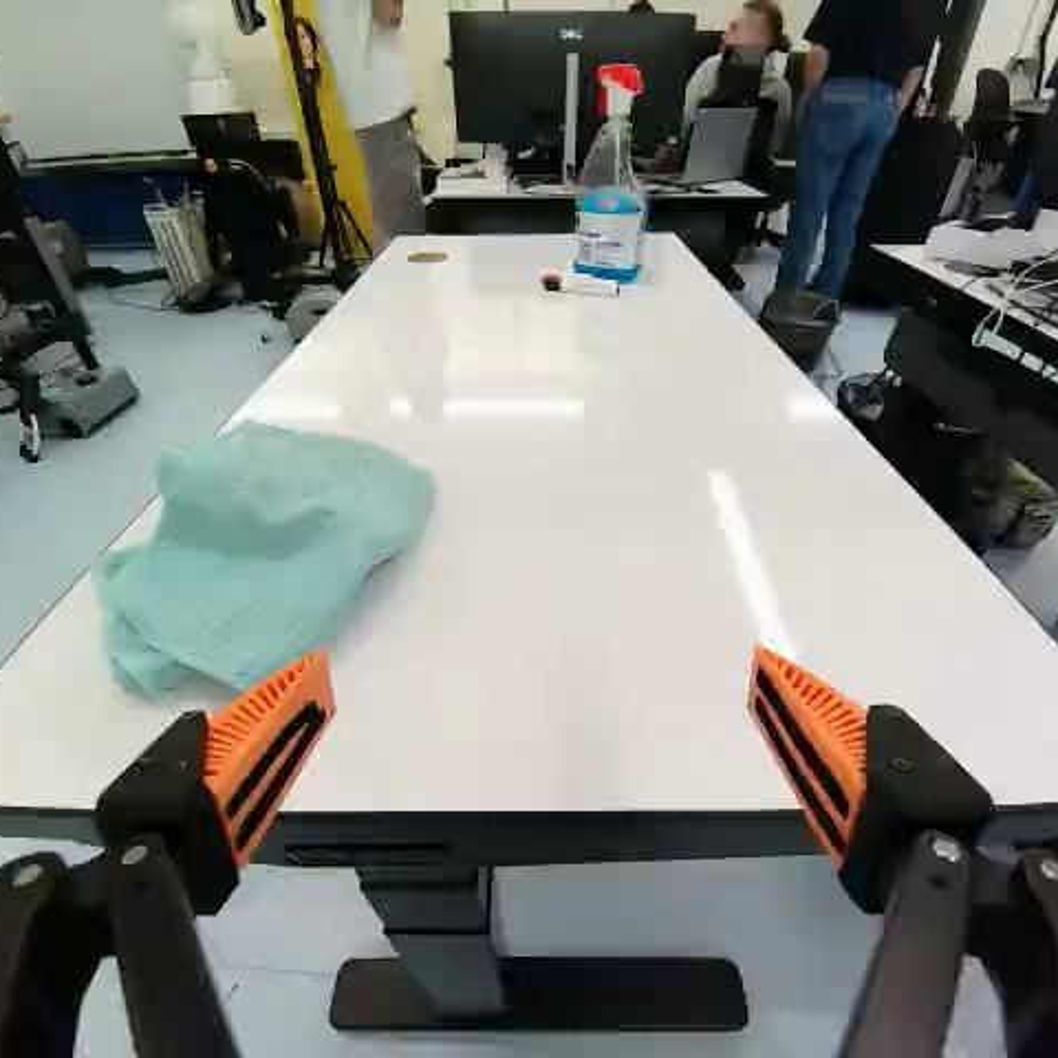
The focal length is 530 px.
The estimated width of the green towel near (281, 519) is 5 in.
